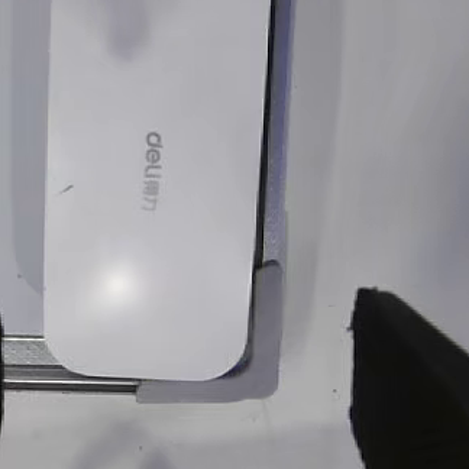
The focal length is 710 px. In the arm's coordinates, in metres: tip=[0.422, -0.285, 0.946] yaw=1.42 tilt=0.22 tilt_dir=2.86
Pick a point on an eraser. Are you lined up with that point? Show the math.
Eraser: at (155, 151)
Where the gripper would land: (161, 217)
Error right in the image: about -0.001 m
Error up in the image: about 0.019 m
Image right, in the arm's axes = (cos(yaw), sin(yaw)) = (cos(1.42), sin(1.42)) = (0.150, 0.989)
Image up, in the arm's axes = (-sin(yaw), cos(yaw)) = (-0.989, 0.150)
Move = error right * image right + error up * image up = -0.001 * (0.150, 0.989) + 0.019 * (-0.989, 0.150) = (-0.019, 0.002) m
New position = tip + move = (0.422, -0.285) + (-0.019, 0.002) = (0.403, -0.283) m
Distance to move = sqrt((-0.019)^2 + 0.002^2) = 0.019 m
Lined up (within 0.02 m)? 0.019 < 0.02, so yes
